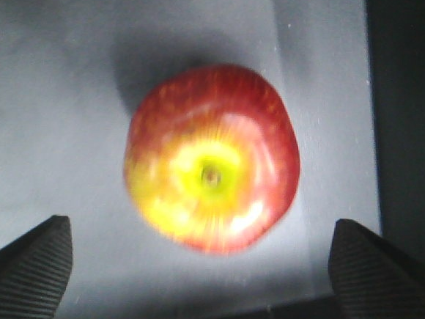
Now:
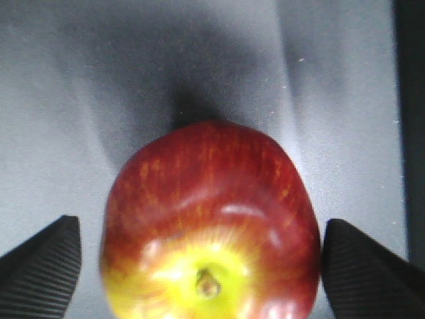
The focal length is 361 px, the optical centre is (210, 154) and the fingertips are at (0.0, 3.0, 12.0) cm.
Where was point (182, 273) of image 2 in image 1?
[192, 165]
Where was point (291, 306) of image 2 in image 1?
[274, 194]
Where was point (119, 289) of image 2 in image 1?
[143, 178]
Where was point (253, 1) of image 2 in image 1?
out of view
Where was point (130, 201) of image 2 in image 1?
[153, 110]
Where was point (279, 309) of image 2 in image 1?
[265, 197]
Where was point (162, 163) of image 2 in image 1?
[177, 85]
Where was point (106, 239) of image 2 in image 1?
[132, 143]
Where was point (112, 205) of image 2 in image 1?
[137, 117]
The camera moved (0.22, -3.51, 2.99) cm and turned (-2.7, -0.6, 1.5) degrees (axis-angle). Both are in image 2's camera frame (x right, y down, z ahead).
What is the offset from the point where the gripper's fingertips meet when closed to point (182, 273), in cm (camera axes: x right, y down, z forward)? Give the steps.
Match in image 1: (192, 165)
Lens distortion: small
Corrected for the turn = (192, 165) rotated by (2.7, 0.6, -1.5) degrees = (196, 148)
Disparity in y = 148 - 273 = -125 px
Pixels from centre = 148 - 154 = -6 px
Depth = (focal length × move down - pixels from centre × move ahead) / disparity = (361 × (-3.51) - (-6) × 2.99) / (-125) = (-1267.11 - (-17.94)) / (-125) = -1249.17 / (-125) = 10.0 cm
Right of the camera = (x - centre x) × depth / focal length = (182 - 210) × 10.0 / 361 = -0.8 cm
Down from the camera = (y - centre y) × depth / focal length = (273 - 154) × 10.0 / 361 = 3.3 cm
From the fingertips = (right, down, depth) - fingertips = (-0.8, 3.3, 10.0) - (0.0, 3.0, 12.0) = (-0.8, 0.3, -2.0) cm
Would closing now pinch that exact spot? yes
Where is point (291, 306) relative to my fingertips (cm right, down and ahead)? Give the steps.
Match in image 1: (274, 194)
Lens distortion: small
Corrected for the turn = (274, 194) rotated by (2.7, 0.6, -1.5) degrees = (278, 175)
Disparity in y = 175 - 306 = -131 px
Pixels from centre = 175 - 154 = 21 px
Depth = (focal length × move down - pixels from centre × move ahead) / disparity = (361 × (-3.51) - 21 × 2.99) / (-131) = (-1267.11 - 62.79) / (-131) = -1329.9 / (-131) = 10.2 cm
Right of the camera = (x - centre x) × depth / focal length = (291 - 210) × 10.2 / 361 = 2.3 cm
Down from the camera = (y - centre y) × depth / focal length = (306 - 154) × 10.2 / 361 = 4.3 cm
From the fingertips = (right, down, depth) - fingertips = (2.3, 4.3, 10.2) - (0.0, 3.0, 12.0) = (2.3, 1.3, -1.8) cm
Would closing now pinch that exact spot? maybe
